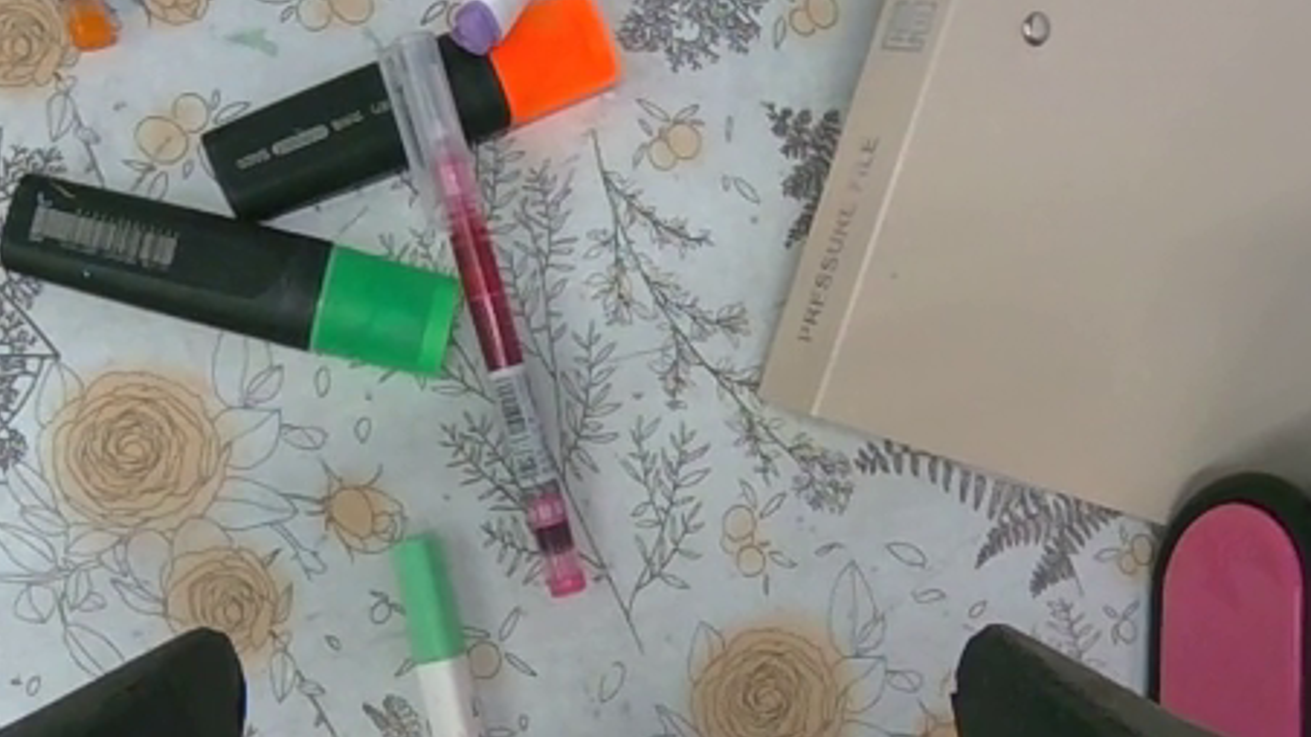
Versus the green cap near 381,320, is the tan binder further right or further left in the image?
right
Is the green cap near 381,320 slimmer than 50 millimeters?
yep
